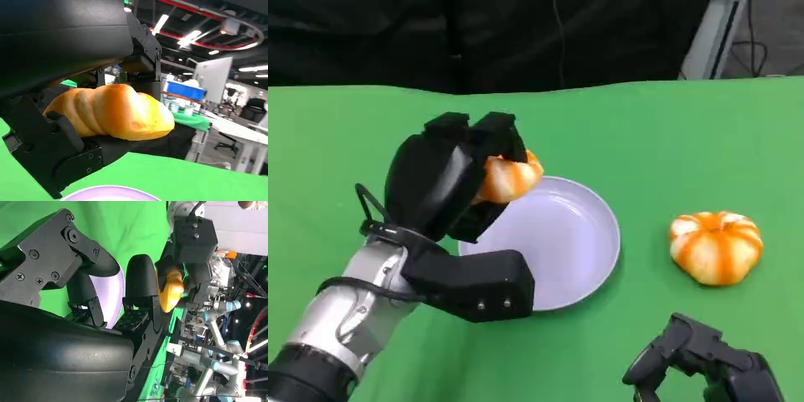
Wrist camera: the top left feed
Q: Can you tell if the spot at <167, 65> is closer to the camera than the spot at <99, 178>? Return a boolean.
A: False
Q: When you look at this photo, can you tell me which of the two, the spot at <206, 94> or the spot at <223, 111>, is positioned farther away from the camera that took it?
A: The spot at <223, 111>.
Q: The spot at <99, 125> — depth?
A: Around 0.11 m.
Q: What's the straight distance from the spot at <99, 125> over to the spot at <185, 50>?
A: Around 5.86 m.
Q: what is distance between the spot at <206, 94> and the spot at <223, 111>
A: Around 3.70 m.
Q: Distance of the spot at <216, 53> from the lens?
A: Around 5.43 m.
